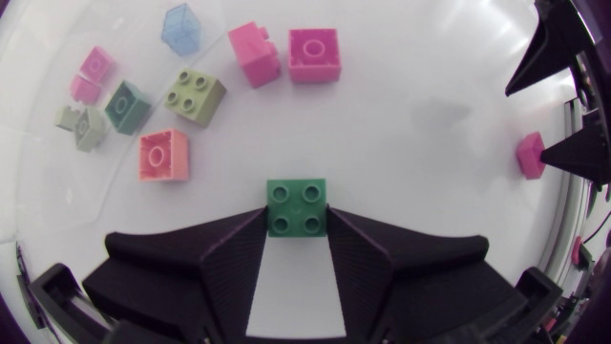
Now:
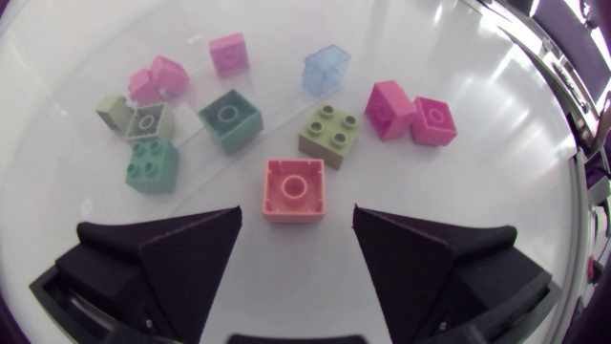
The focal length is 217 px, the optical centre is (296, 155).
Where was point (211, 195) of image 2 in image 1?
[128, 168]
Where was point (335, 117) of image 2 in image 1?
[191, 80]
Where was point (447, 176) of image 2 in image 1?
[337, 117]
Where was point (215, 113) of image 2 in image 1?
[114, 107]
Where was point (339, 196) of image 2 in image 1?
[207, 154]
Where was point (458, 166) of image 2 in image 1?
[359, 103]
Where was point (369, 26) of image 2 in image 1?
out of view
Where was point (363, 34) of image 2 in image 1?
out of view
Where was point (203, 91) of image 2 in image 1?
[119, 79]
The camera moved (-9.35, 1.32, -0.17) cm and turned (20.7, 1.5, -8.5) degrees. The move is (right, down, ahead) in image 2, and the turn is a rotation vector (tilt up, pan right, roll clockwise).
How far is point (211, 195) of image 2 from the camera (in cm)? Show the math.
In image 1: (128, 168)
Lens distortion: too large to triangulate
Estimated depth ~ 13.1 cm
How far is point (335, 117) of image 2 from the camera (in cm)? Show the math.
In image 1: (191, 80)
Lens distortion: too large to triangulate
Estimated depth ~ 13.6 cm
